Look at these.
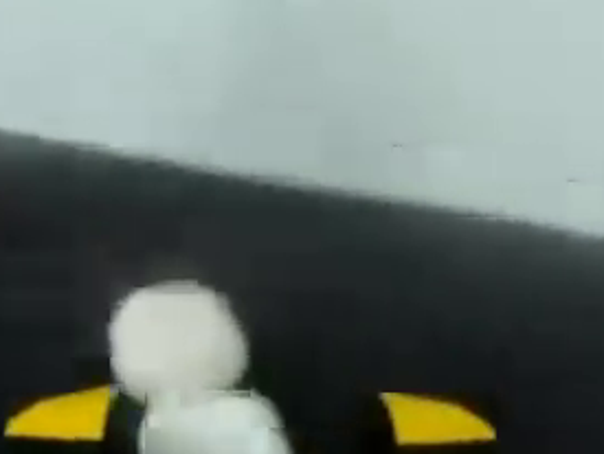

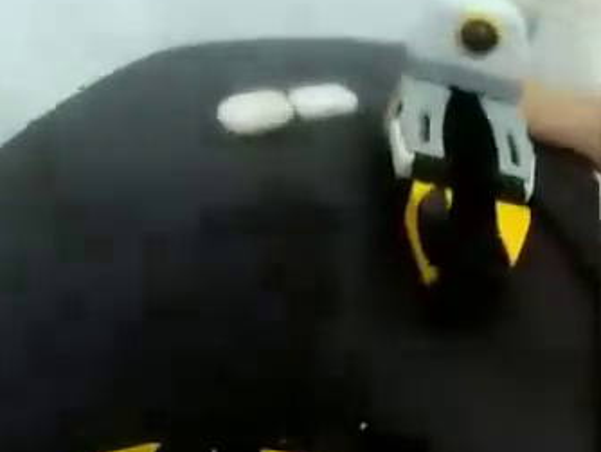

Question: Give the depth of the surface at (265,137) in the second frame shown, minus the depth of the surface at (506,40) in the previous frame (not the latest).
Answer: -12.7 cm

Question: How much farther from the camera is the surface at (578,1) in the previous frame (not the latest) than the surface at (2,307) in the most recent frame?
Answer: 22.4 cm

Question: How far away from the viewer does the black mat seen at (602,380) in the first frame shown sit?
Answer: 19.3 cm

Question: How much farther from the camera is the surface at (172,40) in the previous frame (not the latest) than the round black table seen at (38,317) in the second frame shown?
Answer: 38.3 cm

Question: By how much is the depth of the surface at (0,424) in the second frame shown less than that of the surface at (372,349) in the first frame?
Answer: 10.2 cm

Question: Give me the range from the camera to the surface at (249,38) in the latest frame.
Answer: 69.9 cm

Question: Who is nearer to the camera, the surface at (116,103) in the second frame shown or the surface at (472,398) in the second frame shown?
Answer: The surface at (472,398) in the second frame shown

